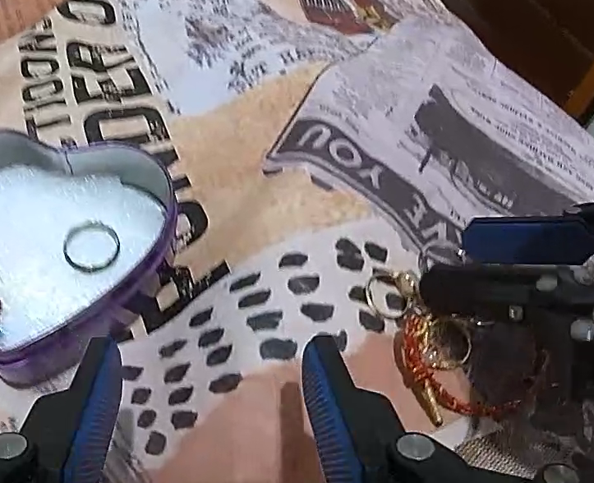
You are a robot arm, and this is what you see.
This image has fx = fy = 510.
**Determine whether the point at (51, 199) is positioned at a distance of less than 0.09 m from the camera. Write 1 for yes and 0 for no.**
0

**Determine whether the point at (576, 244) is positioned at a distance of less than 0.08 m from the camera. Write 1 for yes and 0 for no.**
0

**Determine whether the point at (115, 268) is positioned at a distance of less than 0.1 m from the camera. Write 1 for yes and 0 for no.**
0

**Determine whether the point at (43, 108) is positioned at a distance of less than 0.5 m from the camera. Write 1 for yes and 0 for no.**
1

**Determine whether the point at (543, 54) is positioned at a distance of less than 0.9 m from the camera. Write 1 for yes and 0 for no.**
0

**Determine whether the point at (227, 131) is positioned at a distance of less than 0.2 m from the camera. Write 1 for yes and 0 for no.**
0

